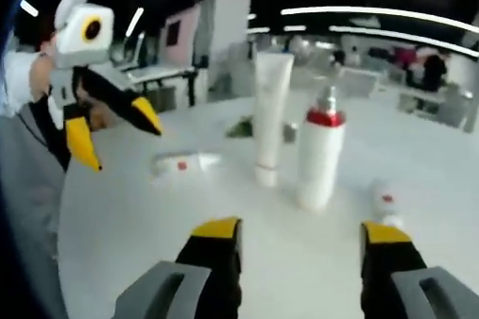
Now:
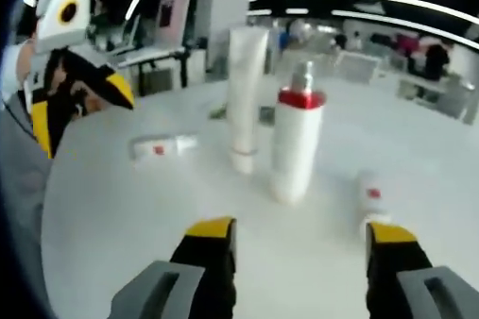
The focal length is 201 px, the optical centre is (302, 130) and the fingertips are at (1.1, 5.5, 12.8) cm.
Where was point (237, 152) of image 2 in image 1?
[262, 167]
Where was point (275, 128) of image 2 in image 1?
[299, 145]
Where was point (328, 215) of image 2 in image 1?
[349, 220]
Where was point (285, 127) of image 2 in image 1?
[311, 144]
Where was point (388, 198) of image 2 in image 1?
[400, 203]
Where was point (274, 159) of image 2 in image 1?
[300, 173]
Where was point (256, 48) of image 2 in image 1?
[282, 72]
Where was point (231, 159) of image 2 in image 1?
[255, 174]
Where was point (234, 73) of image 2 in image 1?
[262, 95]
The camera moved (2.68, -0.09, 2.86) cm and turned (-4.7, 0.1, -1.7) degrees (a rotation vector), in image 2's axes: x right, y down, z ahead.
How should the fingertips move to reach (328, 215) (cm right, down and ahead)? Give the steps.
In image 1: (349, 220)
Lens distortion: too large to triangulate
Depth ≈ 21.3 cm
Right of the camera ≈ 3.0 cm
Down from the camera ≈ 9.6 cm
Offset = (right, down, depth) − fingertips = (3.0, 9.6, 21.3) − (1.1, 5.5, 12.8) = (1.9, 4.1, 8.5) cm
Between the fingers? no
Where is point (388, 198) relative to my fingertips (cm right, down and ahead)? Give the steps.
In image 1: (400, 203)
Lens distortion: too large to triangulate
Depth ≈ 24.7 cm
Right of the camera ≈ 11.9 cm
Down from the camera ≈ 9.3 cm
Offset = (right, down, depth) − fingertips = (11.9, 9.3, 24.7) − (1.1, 5.5, 12.8) = (10.8, 3.8, 11.9) cm
Between the fingers? no
